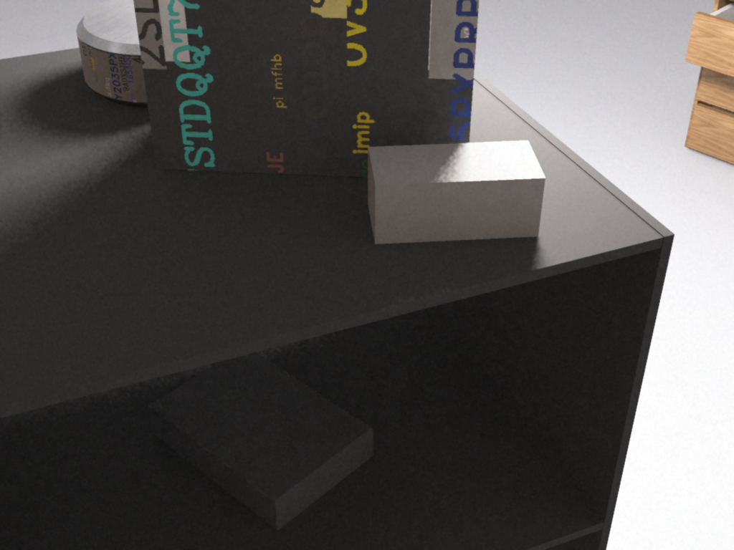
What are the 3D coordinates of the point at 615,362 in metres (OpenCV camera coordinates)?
(0.119, 0.042, 0.480)

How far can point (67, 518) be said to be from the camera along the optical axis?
0.528m

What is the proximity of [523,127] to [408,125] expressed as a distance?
85 mm

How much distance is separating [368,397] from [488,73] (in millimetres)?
1356

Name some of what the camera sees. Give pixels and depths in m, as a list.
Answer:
- block [454,192]: 0.406 m

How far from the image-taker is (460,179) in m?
0.405

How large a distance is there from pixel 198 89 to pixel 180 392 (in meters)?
0.202

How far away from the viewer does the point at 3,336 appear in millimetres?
367

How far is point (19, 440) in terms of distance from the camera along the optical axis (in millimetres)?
575

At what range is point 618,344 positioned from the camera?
474 millimetres

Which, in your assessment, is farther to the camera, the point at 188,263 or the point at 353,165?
the point at 353,165

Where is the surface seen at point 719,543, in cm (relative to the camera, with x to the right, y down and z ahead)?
(34.3, 26.1, 97.2)

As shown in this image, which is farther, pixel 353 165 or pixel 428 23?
pixel 353 165

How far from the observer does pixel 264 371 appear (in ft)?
1.934

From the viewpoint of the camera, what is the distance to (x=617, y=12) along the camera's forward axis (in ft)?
6.950

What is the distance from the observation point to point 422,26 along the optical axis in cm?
41.7

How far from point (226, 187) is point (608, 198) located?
0.172m

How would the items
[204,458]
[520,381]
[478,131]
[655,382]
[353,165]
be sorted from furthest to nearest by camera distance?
1. [655,382]
2. [520,381]
3. [204,458]
4. [478,131]
5. [353,165]
